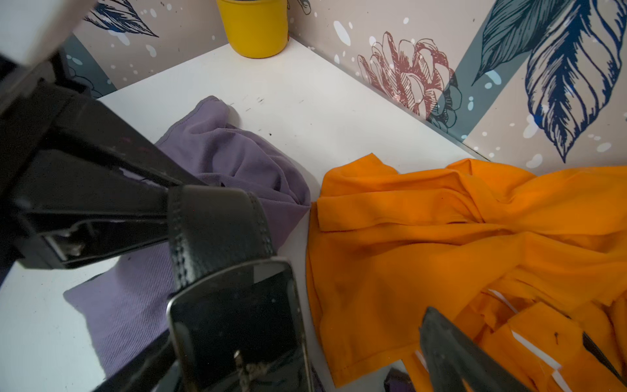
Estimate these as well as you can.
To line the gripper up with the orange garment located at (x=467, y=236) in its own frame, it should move 0.197 m right and 0.083 m down.
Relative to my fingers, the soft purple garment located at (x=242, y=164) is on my left.
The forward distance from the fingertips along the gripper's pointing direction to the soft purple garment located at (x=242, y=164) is 0.244 m.
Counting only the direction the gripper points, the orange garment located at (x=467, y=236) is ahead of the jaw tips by 0.168 m.
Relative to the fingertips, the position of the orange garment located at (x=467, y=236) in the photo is higher.
